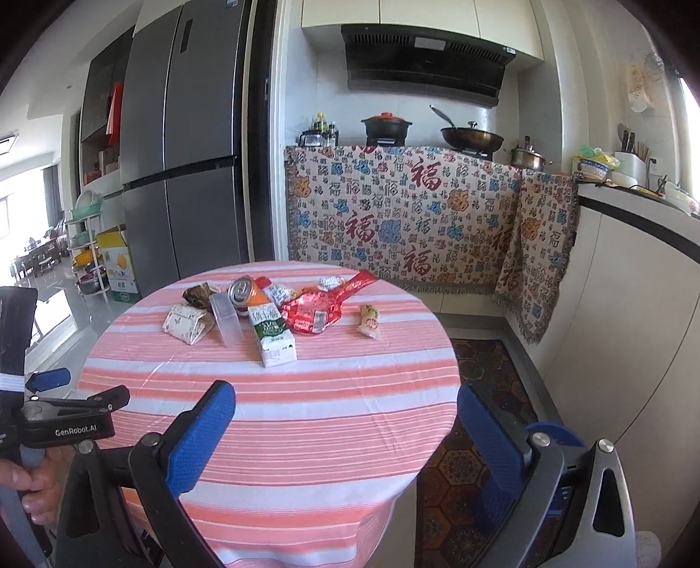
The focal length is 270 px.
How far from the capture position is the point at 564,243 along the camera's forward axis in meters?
0.68

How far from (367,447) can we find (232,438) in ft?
0.50

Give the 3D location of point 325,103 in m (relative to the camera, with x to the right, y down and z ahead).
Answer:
(-0.130, -1.251, 1.338)

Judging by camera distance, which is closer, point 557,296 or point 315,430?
point 315,430

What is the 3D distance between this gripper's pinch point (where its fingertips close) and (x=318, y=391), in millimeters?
226

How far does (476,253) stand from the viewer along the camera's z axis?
1068 millimetres

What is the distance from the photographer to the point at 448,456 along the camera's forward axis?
69.6cm

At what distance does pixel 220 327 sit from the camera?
0.38 metres

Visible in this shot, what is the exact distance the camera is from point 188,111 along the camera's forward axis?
845 mm

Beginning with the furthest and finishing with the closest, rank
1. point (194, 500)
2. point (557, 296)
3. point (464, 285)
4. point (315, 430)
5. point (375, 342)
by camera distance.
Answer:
point (464, 285) → point (557, 296) → point (375, 342) → point (315, 430) → point (194, 500)

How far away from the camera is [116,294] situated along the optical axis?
5.343ft

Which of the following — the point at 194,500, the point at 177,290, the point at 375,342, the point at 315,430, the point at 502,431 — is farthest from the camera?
the point at 177,290

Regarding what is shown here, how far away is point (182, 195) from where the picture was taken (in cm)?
107.0

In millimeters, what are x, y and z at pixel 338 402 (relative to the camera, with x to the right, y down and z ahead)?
(-10, 126, 322)

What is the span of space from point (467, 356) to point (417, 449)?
3.282 feet

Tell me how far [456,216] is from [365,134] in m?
0.87

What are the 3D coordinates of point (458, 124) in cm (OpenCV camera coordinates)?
(70.8, -112.2, 130.1)

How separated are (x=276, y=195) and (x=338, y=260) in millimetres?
399

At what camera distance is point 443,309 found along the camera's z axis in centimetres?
123.9

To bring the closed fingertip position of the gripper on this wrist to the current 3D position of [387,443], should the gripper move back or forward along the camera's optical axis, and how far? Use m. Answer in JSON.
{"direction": "forward", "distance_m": 0.137}

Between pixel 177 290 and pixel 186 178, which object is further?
pixel 186 178

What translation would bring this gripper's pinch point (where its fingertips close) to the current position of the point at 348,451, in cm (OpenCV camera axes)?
(0.1, 12.3, 12.8)

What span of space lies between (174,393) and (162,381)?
38 millimetres

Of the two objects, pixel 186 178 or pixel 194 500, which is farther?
pixel 186 178

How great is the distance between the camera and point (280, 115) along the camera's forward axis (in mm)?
866

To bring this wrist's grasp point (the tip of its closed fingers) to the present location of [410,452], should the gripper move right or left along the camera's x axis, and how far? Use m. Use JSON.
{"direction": "right", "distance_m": 0.069}

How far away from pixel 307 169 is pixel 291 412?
0.98m
